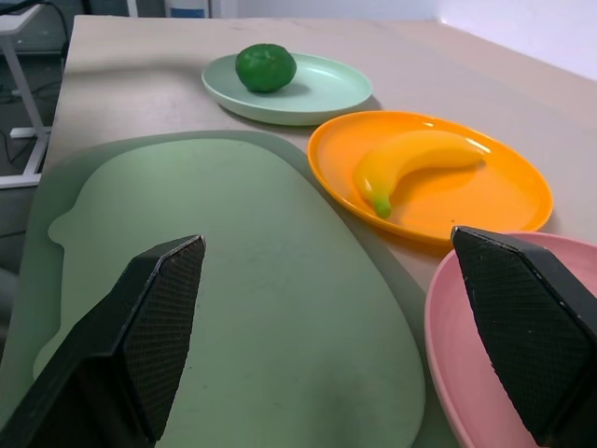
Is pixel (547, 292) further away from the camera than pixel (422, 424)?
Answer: no
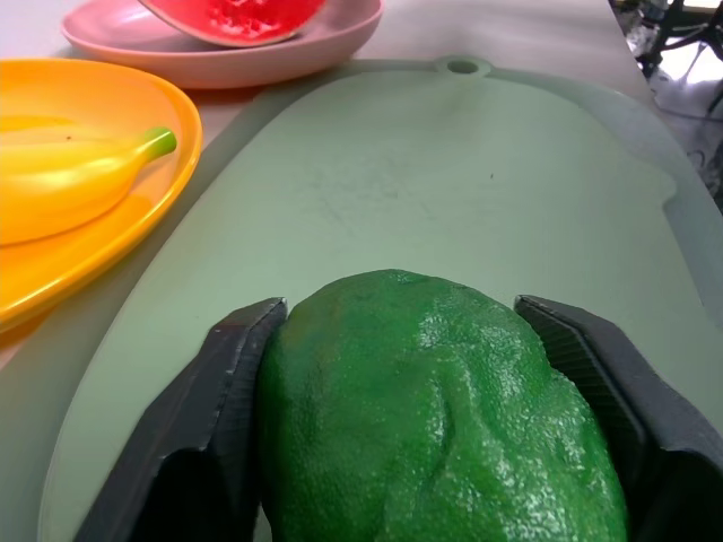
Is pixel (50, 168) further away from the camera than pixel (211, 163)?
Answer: no
